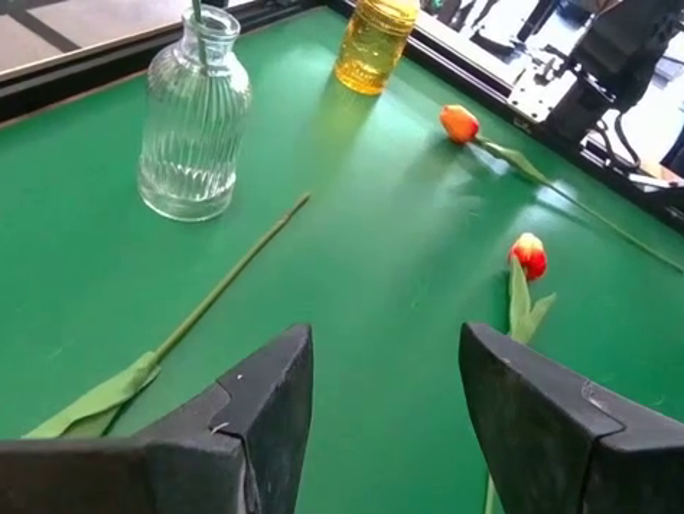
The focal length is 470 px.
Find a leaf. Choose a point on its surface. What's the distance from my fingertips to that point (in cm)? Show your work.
Where the fingertips would meet: at (387, 346), depth ≈ 11.0 cm
Leaf: at (84, 419), depth ≈ 22.6 cm
Forward = object depth − fingertip depth = 22.6 − 11.0 = 11.6 cm
Right of the fingertips ≈ -13.6 cm
Down from the fingertips ≈ 5.6 cm
Straight-line distance = √(forward² + right² + down²) = √(11.6² + (-13.6)² + 5.6²) = 18.7 cm
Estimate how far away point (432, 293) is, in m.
0.365
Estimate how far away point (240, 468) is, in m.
0.055
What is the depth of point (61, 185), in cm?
30.0
